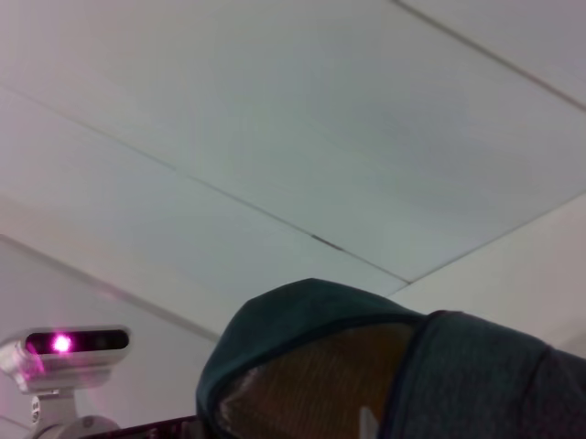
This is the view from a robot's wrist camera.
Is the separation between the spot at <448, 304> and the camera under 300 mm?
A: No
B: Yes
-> A: No
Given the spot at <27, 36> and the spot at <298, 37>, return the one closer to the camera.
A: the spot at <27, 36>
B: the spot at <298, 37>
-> B: the spot at <298, 37>
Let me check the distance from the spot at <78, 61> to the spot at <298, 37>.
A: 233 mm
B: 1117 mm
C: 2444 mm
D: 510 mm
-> A: 233 mm
